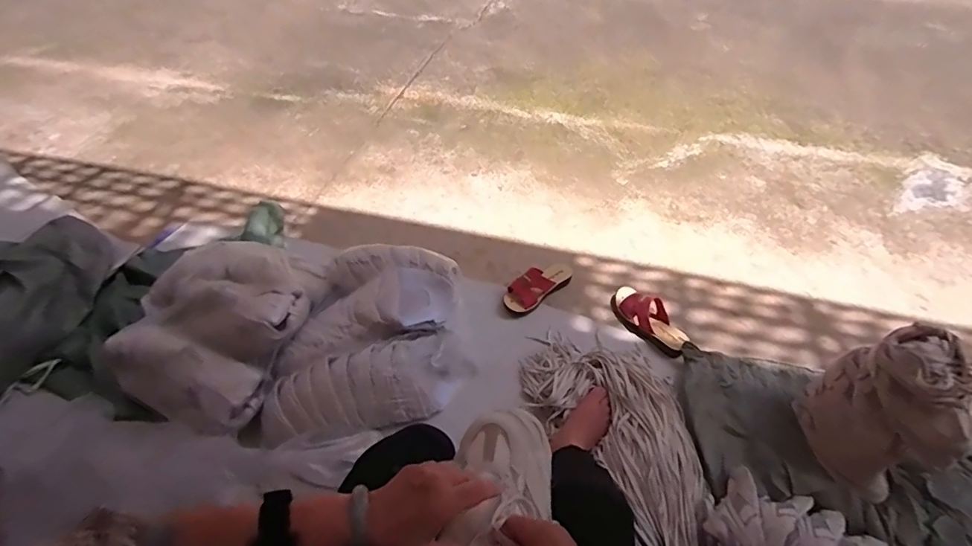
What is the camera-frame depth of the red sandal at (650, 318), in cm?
120.4
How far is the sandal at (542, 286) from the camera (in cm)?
126.7
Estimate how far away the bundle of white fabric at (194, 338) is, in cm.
99.6
